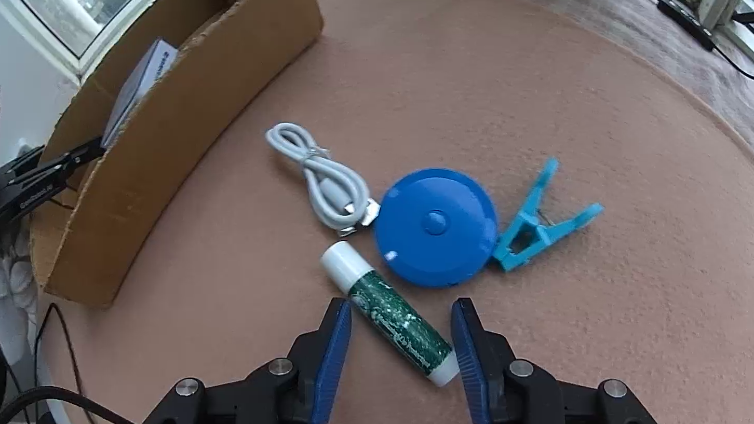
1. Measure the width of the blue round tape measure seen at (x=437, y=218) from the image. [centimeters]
4.9
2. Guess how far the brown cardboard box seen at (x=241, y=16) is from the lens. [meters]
0.127
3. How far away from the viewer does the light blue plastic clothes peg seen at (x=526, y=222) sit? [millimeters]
120
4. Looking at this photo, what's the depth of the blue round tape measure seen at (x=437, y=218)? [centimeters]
12.6
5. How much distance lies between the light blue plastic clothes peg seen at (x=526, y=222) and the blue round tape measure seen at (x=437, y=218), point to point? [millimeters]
36
